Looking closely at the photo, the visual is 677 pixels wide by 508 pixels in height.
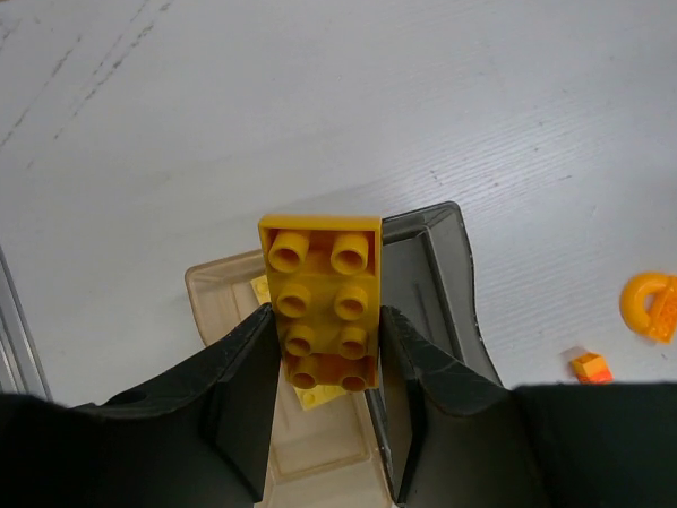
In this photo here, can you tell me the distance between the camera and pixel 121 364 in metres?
0.308

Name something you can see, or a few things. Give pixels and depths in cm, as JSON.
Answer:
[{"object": "yellow-orange studded brick", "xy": [320, 265], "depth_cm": 12.0}]

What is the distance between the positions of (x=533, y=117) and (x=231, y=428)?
323mm

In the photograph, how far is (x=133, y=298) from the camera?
312 mm

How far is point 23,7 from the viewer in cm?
32.4

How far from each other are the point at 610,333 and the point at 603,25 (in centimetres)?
23.0

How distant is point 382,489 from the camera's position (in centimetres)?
30.5

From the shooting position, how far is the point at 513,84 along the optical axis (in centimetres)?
32.7

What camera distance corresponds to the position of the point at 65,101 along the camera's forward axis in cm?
32.0

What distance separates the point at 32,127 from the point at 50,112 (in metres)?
0.016

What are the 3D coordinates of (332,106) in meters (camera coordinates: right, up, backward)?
(-0.004, 0.106, -0.323)

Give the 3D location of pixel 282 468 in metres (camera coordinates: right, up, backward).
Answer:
(-0.039, -0.150, -0.304)

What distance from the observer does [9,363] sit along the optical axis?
0.309m

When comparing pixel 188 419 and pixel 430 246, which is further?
pixel 430 246

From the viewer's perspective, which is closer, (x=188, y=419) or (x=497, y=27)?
(x=188, y=419)

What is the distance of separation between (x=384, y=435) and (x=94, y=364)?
0.208 meters

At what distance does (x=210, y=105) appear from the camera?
322 mm
